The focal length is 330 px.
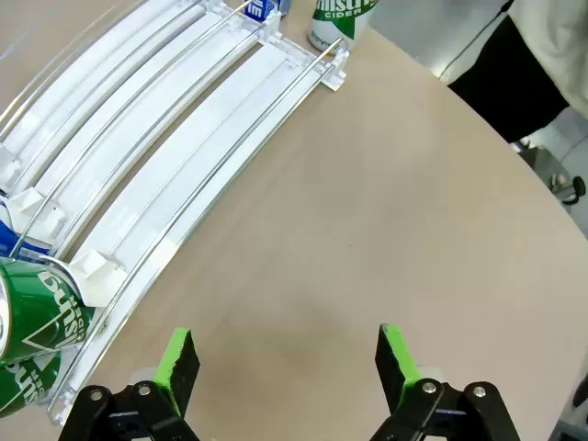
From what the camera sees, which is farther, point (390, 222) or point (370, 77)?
point (370, 77)

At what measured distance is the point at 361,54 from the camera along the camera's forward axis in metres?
0.307

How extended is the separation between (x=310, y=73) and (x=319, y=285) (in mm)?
188

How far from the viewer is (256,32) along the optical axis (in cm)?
28.7

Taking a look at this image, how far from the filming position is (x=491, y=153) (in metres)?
0.314

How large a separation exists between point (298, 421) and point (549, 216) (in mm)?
357

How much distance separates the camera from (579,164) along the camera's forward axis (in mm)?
1335

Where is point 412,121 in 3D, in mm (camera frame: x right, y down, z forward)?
(116, -103, 301)

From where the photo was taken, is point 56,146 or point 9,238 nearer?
point 9,238

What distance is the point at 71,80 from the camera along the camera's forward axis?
0.247 meters

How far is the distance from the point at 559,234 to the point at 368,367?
0.294 meters

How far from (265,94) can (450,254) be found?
0.719 feet

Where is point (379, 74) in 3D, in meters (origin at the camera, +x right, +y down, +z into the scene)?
(0.086, -0.154, 0.306)

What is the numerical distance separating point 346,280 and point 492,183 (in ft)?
0.641

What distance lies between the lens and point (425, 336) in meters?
0.263

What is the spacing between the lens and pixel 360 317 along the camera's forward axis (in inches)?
10.09

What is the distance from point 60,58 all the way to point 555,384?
0.672 m

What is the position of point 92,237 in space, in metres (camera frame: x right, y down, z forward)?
(-0.157, 0.008, 0.226)

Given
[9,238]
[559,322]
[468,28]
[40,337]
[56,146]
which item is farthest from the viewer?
[468,28]

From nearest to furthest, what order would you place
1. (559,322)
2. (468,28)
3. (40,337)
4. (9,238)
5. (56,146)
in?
(40,337), (9,238), (56,146), (559,322), (468,28)

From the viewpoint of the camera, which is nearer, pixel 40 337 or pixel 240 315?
pixel 40 337

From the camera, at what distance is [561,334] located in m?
0.294

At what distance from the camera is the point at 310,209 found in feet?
0.873
